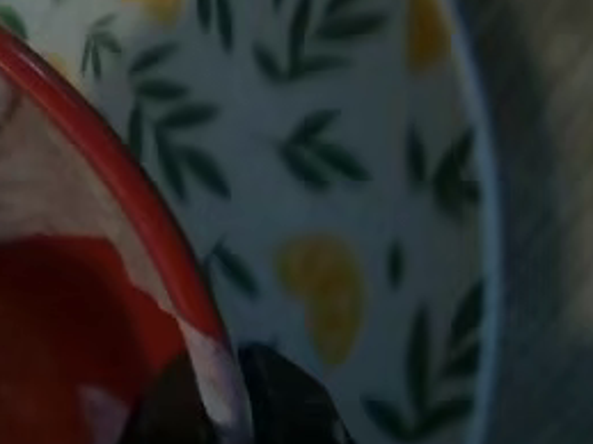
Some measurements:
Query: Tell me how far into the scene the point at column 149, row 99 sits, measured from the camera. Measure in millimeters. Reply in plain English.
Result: It's 187 mm away.
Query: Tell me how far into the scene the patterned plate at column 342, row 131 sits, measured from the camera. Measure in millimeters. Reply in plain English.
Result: It's 154 mm away.
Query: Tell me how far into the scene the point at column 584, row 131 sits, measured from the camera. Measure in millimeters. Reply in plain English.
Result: It's 135 mm away.
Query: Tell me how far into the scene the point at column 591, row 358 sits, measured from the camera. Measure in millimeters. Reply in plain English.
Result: It's 128 mm away.
